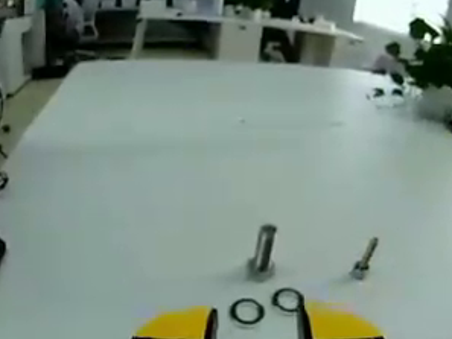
- Work out how far point column 279, row 275 is from the camera's viewpoint. Round it. Tell me briefly.
- Roughly 0.35 m from the viewpoint.
- Work out how far the potted plant at column 450, row 63 is from the camera's viewpoint. Round it. Tell me briefly.
- Roughly 0.79 m from the viewpoint.
- Work out how far the white table at column 140, row 175 is from the camera's viewpoint. Round it. Tell me briefly.
- Roughly 0.51 m from the viewpoint.
- Work out how far the upright threaded stud at column 263, row 248 is from the camera's viewpoint. Round it. Tell me briefly.
- Roughly 0.33 m from the viewpoint.
